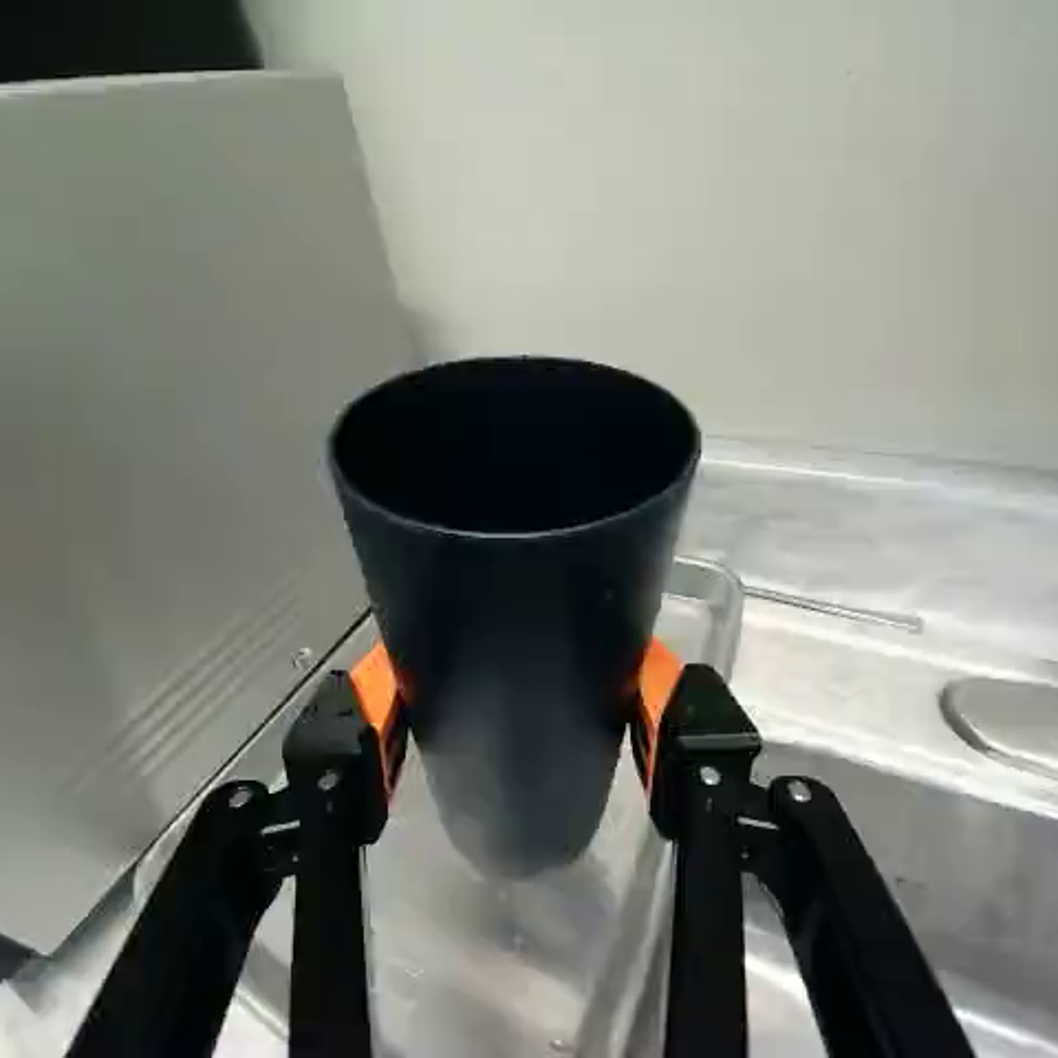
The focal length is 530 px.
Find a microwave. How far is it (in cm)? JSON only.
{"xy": [73, 422], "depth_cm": 20.2}
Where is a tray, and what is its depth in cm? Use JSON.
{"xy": [450, 948], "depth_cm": 23.4}
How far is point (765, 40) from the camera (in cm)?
24.8
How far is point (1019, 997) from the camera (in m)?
0.311
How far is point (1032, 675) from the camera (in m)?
0.304
